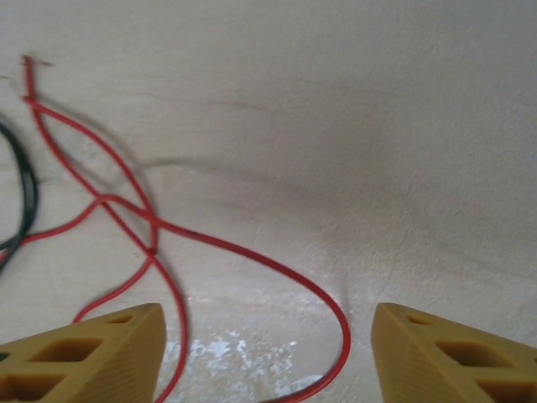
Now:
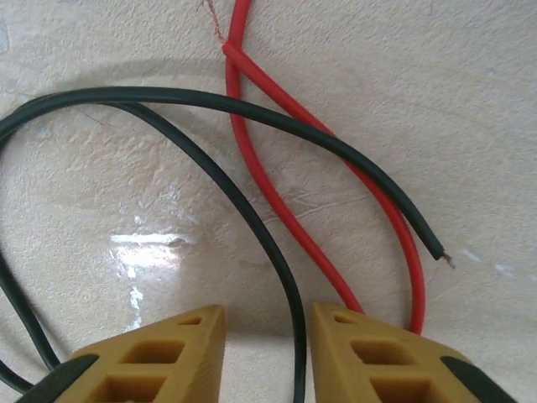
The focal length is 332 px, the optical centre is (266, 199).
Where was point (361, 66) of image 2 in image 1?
[103, 80]
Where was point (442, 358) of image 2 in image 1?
on the gripper
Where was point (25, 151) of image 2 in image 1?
out of view
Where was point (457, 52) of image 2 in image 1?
[139, 65]
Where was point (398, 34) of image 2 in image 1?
[114, 63]
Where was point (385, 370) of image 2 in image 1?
on the gripper
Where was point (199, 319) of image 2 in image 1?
on the gripper
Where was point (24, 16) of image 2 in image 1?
out of view
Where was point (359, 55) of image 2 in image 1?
[102, 76]
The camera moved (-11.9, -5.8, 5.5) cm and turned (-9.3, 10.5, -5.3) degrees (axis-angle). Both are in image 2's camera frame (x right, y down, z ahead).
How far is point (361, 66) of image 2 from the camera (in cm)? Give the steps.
In image 1: (103, 80)
Lens distortion: small
Without the rotation = (103, 80) rotated by (9.3, -10.5, 5.3) degrees = (17, -26)
Shift in x = 17 − 361 = -344 px
Pixels from centre = 17 − 266 = -249 px
Depth = (focal length × move right − pixels from centre × move ahead) / shift = (332 × (-11.9) − (-249) × 5.5) / (-344) = (-3950.8 − (-1369.5)) / (-344) = -2581.3 / (-344) = 7.5 cm
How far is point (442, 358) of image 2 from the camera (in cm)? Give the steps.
In image 1: it moves with the camera, so can't triangulate
Depth ≈ 6.3 cm
